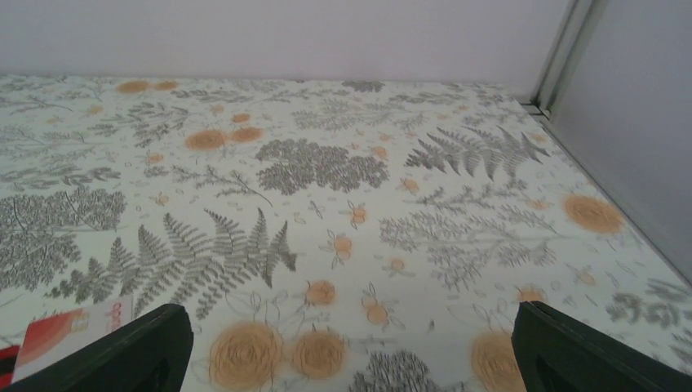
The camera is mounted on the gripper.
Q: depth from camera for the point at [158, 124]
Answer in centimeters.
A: 37.9 centimeters
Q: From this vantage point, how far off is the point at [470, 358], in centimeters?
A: 19.6 centimeters
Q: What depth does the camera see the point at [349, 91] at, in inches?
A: 18.0 inches
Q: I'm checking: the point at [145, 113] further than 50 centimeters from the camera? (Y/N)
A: N
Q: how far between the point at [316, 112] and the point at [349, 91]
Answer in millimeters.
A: 71 millimeters
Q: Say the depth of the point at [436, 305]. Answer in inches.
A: 8.7 inches
